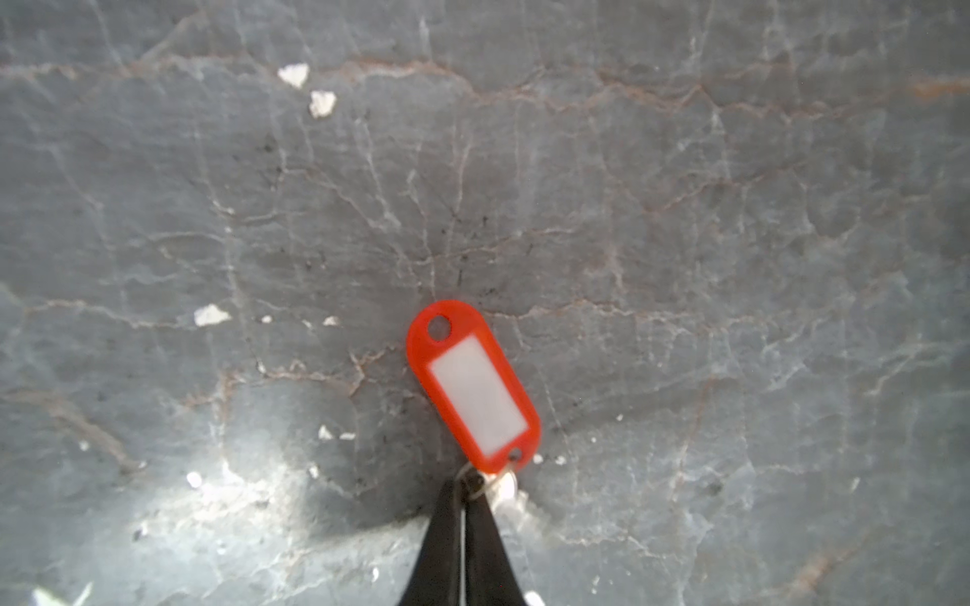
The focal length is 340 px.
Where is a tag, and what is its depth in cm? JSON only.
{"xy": [456, 358], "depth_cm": 9.0}
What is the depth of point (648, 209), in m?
0.096
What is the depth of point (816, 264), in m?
0.112
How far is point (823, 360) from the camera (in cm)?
11.9
